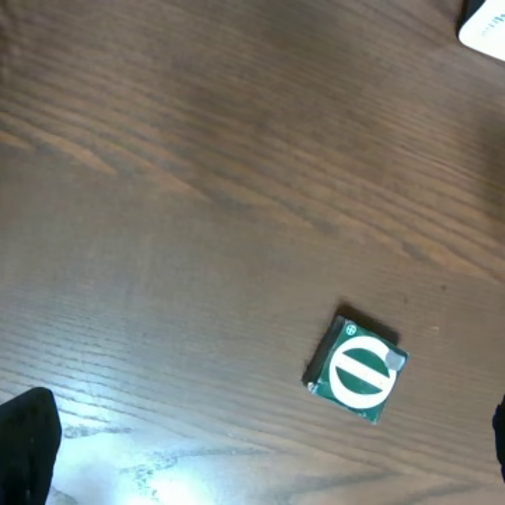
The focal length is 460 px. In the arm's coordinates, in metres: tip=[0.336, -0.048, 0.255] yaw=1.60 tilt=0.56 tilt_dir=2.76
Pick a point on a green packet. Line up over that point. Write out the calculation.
Green packet: pixel (358, 364)
Spot straight below the gripper: (188, 315)
Gap right in the picture ≈ 0.129 m
Gap up in the picture ≈ -0.037 m
Picture right, in the arm's axes = (cos(yaw), sin(yaw)) = (cos(1.60), sin(1.60)) = (-0.029, 1.000)
Picture up, in the arm's axes = (-sin(yaw), cos(yaw)) = (-1.000, -0.029)
Move = gap right × picture right + gap up × picture up = 0.129 × (-0.029, 1.000) + (-0.037) × (-1.000, -0.029) = (0.033, 0.130) m
Target = tip + move = (0.336, -0.048) + (0.033, 0.130) = (0.369, 0.082) m
Distance to move = √(0.033² + 0.130²) = 0.134 m
Lined up before the move (within 0.02 m)? 0.134 ≥ 0.02, so no
